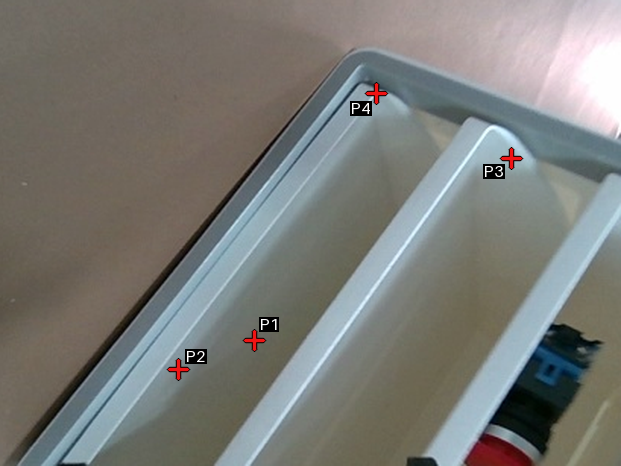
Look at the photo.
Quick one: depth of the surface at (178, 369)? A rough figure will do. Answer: 27cm
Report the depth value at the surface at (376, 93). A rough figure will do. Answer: 30cm
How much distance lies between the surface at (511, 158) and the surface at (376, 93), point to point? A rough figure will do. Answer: 7cm
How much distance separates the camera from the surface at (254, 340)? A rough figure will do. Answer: 30cm
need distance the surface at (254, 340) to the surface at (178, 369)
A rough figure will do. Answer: 4cm
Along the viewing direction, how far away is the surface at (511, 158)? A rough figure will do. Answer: 28cm
